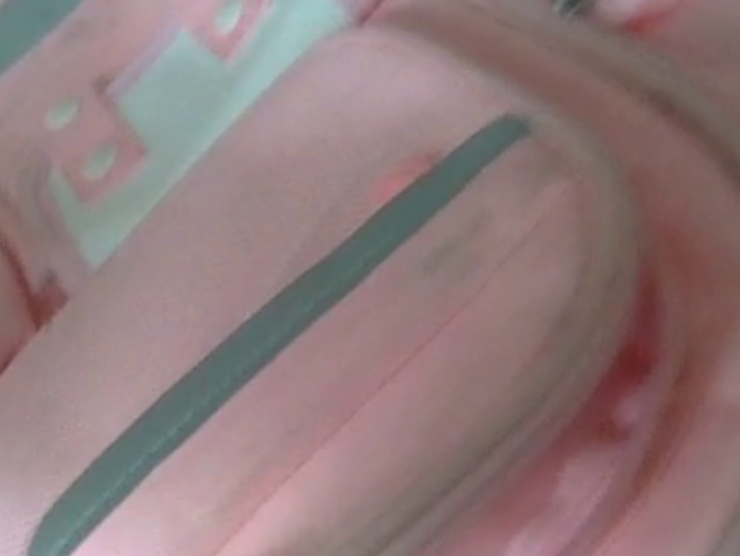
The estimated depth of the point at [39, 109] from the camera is 313 millimeters.
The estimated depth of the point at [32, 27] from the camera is 345 millimeters.
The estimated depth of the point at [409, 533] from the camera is 169 millimeters.
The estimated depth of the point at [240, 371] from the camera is 192 millimeters.
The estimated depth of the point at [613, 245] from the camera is 180 millimeters.
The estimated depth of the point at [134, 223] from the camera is 259 millimeters.
